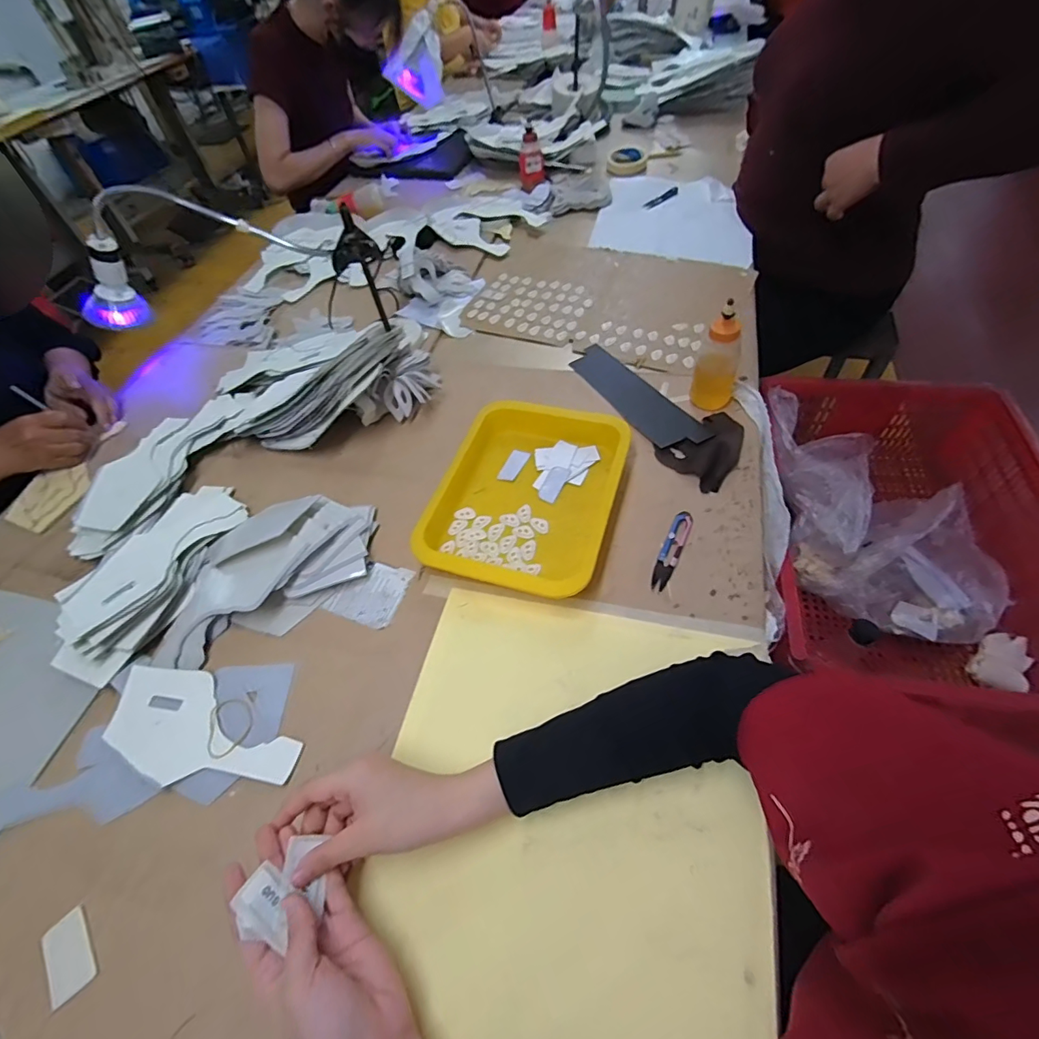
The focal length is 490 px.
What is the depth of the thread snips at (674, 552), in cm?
53.0
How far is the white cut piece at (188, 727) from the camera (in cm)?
46.6
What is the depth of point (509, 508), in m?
0.552
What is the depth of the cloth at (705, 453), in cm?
59.6
